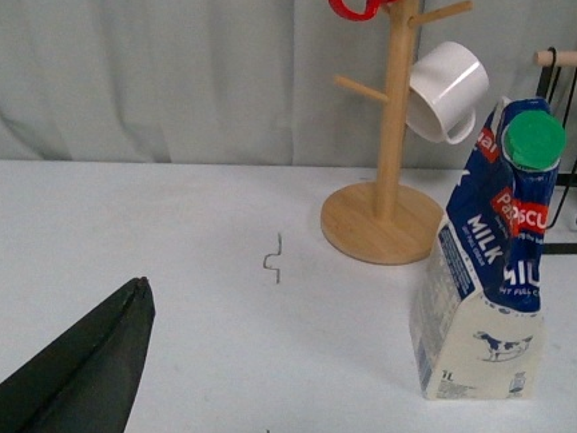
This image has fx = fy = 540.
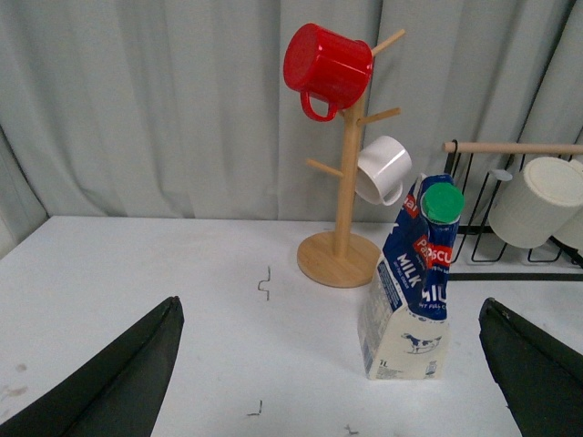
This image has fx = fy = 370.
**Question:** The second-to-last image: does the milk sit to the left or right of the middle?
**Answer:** right

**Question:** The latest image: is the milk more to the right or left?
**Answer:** right

